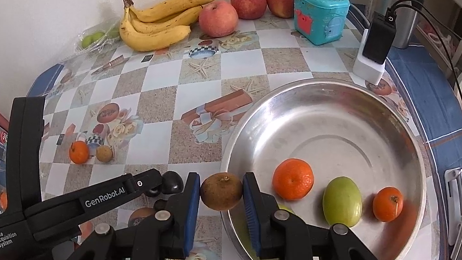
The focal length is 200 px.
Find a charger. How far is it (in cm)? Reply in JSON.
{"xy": [378, 41], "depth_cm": 18.3}
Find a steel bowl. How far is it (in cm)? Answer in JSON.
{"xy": [333, 106], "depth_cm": 21.5}
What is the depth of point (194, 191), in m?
0.099
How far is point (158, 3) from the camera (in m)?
0.402
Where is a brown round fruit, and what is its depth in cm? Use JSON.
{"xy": [221, 191], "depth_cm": 11.1}
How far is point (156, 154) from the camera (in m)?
0.242
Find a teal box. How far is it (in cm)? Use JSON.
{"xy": [320, 14], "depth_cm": 23.3}
